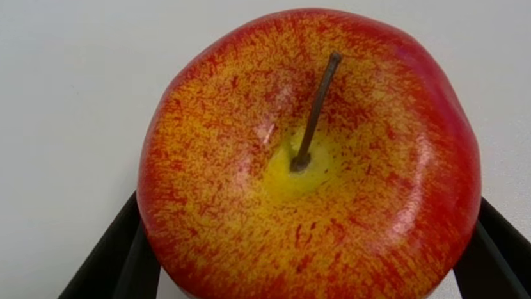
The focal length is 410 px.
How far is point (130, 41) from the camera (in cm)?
16.7
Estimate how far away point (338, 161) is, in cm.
7.8
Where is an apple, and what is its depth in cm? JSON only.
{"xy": [309, 238], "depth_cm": 7.2}
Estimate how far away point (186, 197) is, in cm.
7.7
